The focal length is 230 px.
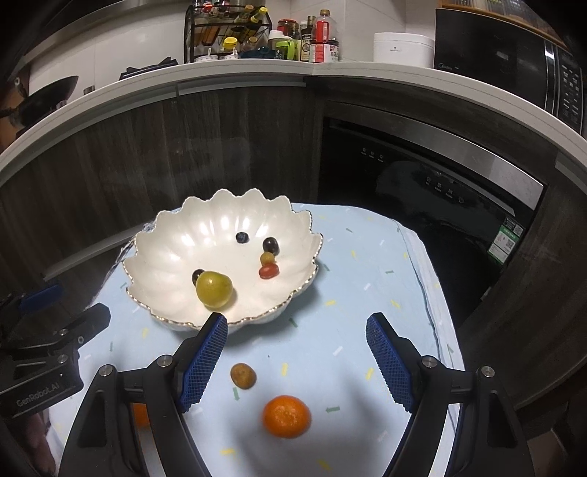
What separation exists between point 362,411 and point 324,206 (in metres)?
0.401

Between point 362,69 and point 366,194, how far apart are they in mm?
330

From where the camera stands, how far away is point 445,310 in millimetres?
275

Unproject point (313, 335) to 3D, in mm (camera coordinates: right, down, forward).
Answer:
(21, 100, 262)

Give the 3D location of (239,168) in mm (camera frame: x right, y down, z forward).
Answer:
(-160, -237, 591)

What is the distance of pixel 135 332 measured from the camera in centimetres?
23.9

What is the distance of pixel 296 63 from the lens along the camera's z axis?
0.449 metres

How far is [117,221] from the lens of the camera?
1.518 ft

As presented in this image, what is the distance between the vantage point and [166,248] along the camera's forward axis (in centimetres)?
33.4

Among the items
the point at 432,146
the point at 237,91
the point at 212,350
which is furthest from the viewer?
the point at 237,91

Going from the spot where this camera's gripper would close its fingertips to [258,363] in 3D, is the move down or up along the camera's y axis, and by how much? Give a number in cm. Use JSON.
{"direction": "down", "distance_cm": 8.8}

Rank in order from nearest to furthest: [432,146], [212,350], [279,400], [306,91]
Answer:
[212,350], [279,400], [432,146], [306,91]

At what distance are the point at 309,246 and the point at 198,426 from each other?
270mm

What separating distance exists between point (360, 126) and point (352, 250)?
0.338 meters

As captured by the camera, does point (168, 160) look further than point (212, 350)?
Yes

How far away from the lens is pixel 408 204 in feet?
1.539

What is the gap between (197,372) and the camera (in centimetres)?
7.4

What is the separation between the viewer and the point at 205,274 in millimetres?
262

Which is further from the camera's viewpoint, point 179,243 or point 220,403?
point 179,243

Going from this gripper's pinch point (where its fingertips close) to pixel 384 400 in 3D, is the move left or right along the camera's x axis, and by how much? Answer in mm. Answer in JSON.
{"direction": "right", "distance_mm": 94}

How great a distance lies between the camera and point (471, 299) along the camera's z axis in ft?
1.233

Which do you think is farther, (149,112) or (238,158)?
(238,158)

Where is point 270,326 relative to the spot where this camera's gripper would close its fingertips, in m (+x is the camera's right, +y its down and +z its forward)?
(-0.033, 0.055, 0.141)

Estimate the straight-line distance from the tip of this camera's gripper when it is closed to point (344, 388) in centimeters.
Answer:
14.4

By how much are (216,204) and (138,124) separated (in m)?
0.301

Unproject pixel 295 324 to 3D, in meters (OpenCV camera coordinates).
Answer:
(-0.001, 0.090, 0.274)

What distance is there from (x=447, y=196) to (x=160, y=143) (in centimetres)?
64.7
